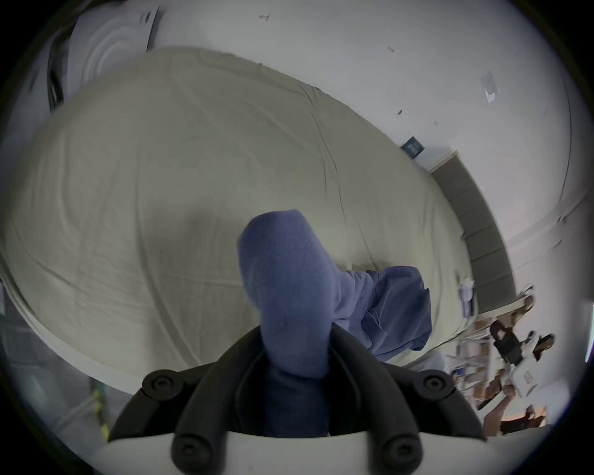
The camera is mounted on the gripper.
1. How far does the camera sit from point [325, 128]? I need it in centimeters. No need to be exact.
I'd estimate 50 cm.
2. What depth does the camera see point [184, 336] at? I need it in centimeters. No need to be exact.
15 cm, roughly.
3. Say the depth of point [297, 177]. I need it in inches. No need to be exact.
Roughly 13 in.
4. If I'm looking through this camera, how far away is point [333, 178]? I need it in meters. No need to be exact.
Somewhere near 0.39 m.
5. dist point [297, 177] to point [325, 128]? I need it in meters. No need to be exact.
The distance is about 0.31 m.
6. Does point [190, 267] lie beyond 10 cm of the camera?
yes
